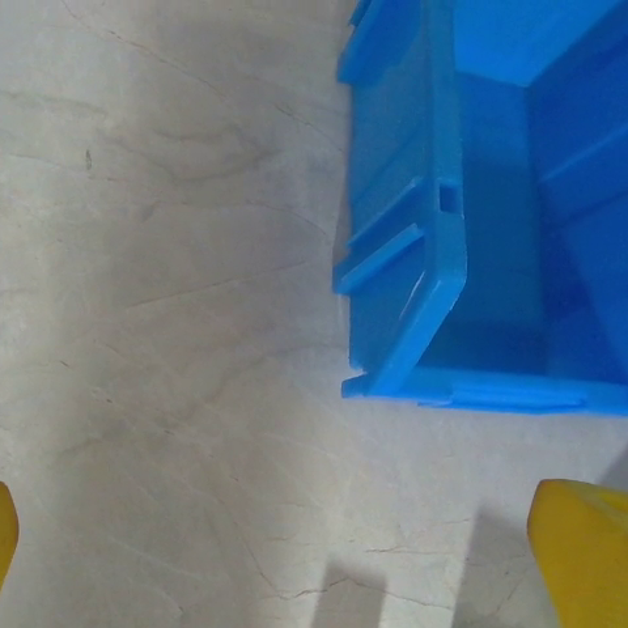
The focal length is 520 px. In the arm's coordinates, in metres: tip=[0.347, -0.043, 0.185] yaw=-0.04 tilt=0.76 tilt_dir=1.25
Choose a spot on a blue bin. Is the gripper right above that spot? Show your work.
Blue bin: at (514, 274)
Going straight down, the gripper lands at: (181, 479)
Offset right in the image ~ 0.199 m
Offset up in the image ~ 0.117 m
Image right, in the arm's axes = (cos(yaw), sin(yaw)) = (cos(-0.04), sin(-0.04)) = (0.999, -0.040)
Image up, in the arm's axes = (-sin(yaw), cos(yaw)) = (0.040, 0.999)
Move = offset right * image right + offset up * image up = 0.199 * (0.999, -0.040) + 0.117 * (0.040, 0.999) = (0.203, 0.109) m
Goal = tip + move = (0.347, -0.043) + (0.203, 0.109) = (0.550, 0.066) m
Distance to move = sqrt(0.203**2 + 0.109**2) = 0.230 m
Lined up (within 0.02 m)? 0.230 >= 0.02, so no
